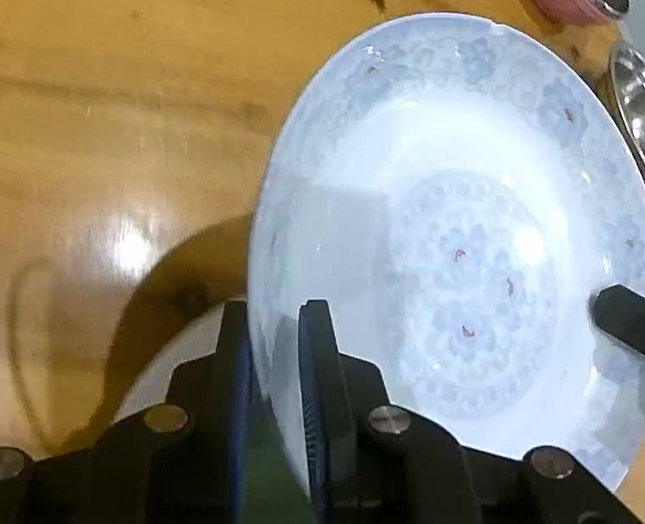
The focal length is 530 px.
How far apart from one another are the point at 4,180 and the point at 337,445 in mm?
199

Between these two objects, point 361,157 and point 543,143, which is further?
point 543,143

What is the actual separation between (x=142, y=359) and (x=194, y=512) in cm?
16.4

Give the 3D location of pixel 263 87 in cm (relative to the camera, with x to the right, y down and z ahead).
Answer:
(-3.2, -9.5, 27.6)

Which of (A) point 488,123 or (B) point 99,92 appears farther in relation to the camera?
(B) point 99,92

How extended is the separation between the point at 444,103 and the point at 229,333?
0.369 ft

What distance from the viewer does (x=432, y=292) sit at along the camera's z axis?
16.5 centimetres

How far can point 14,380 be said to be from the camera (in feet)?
0.634

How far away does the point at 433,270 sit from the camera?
166 millimetres

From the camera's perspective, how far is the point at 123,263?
0.225m

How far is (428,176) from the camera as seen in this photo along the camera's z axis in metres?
0.169

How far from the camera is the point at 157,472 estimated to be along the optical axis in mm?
75

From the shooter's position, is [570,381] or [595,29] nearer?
[570,381]

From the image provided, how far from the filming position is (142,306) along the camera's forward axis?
0.743 feet

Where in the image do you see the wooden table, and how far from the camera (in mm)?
[66, 33], 226 mm

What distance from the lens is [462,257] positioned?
173mm

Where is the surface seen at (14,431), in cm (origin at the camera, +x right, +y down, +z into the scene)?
(-12.7, 7.7, 18.9)

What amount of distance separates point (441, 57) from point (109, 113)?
0.521 ft
